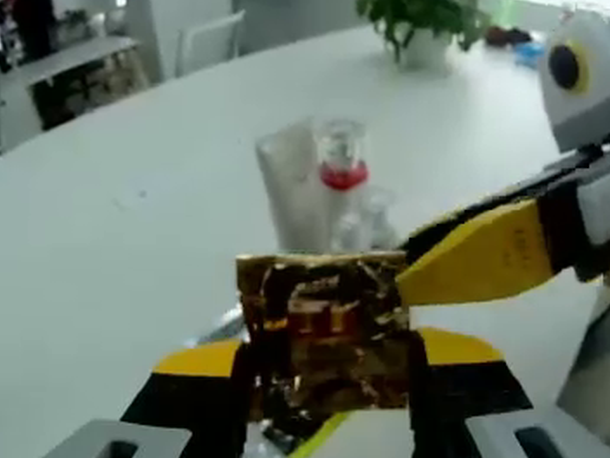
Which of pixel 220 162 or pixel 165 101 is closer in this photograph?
pixel 220 162

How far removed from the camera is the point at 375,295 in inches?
4.99

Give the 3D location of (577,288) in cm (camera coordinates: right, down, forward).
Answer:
(30.5, 8.2, 33.0)

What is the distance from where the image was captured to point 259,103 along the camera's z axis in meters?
0.812

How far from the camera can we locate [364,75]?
36.02 inches

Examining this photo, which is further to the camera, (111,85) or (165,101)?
(111,85)

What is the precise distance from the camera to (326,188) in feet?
1.051

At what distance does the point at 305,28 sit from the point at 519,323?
3.281 meters

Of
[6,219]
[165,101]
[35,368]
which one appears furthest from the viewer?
[165,101]

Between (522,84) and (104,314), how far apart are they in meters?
1.050

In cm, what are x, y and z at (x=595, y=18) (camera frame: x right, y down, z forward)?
(14.1, -9.2, 11.3)

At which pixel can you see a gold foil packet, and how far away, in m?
(328,333), 0.125 m

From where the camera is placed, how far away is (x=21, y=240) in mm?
482

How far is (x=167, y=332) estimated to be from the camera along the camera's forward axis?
0.357 m

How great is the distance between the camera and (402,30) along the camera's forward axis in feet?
2.872

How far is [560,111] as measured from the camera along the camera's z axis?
153 millimetres

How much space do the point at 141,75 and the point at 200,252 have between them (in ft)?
9.204

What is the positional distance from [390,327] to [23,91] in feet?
7.997

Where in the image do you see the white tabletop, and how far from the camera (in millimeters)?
(90, 255), 451 millimeters
